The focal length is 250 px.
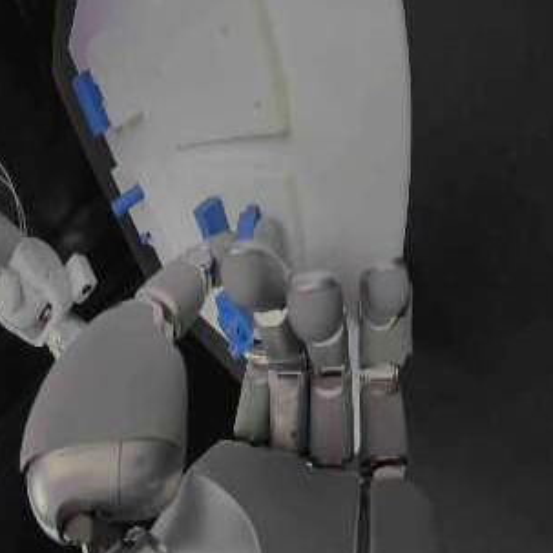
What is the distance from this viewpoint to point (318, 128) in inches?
3.95

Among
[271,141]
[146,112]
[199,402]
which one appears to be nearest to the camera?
[271,141]

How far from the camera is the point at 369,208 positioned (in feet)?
0.344

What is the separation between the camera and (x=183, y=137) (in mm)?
156

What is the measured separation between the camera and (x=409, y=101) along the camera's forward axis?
0.077m

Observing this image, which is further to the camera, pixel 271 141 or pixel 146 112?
pixel 146 112

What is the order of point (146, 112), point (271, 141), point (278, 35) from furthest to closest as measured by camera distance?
1. point (146, 112)
2. point (271, 141)
3. point (278, 35)

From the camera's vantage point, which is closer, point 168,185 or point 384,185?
point 384,185

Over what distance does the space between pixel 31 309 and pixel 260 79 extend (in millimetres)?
358

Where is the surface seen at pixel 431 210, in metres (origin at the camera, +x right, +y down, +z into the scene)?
(0.062, -0.021, 0.089)

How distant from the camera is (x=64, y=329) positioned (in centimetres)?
25.0

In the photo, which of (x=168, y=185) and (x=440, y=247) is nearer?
(x=440, y=247)

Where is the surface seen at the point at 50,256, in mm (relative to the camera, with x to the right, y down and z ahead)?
(-311, -29, 254)

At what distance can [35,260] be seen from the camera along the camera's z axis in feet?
0.753

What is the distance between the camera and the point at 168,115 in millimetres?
154

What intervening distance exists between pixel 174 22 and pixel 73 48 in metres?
0.287

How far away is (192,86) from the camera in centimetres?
12.2

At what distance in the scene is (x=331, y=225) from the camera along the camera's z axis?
0.403 feet

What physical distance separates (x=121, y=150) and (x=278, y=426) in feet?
1.055

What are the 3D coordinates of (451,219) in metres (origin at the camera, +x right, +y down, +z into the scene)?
(0.068, -0.018, 0.084)

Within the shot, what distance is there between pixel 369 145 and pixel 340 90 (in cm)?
2.0

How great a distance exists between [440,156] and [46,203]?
892 mm
